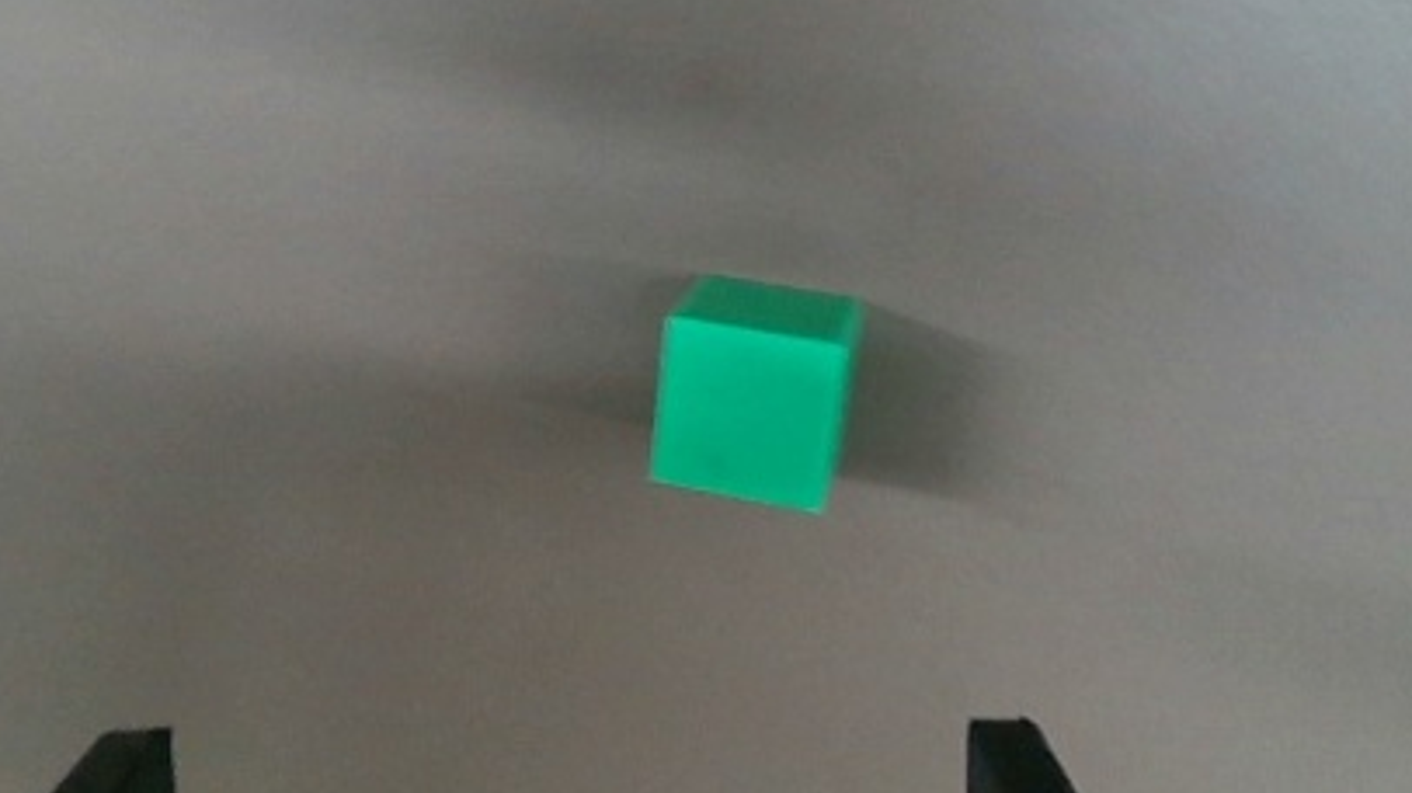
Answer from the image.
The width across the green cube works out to 4 cm.
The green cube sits 26 cm from the camera.
